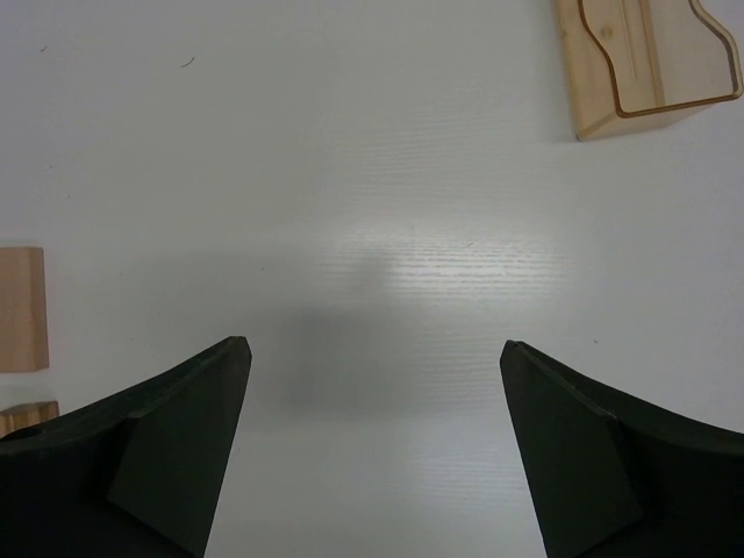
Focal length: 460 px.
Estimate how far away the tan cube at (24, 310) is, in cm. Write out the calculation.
Actual span ~ 8.7 cm
Edges: (24, 248), (24, 371)
Span in the image = 371 - 248 = 123 px
Distance from the camera = focal length * actual span / span in the image = 460 * 8.7 / 123 = 32.5 cm
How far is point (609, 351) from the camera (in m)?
0.342
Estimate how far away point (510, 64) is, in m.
0.336
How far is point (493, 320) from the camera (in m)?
0.341
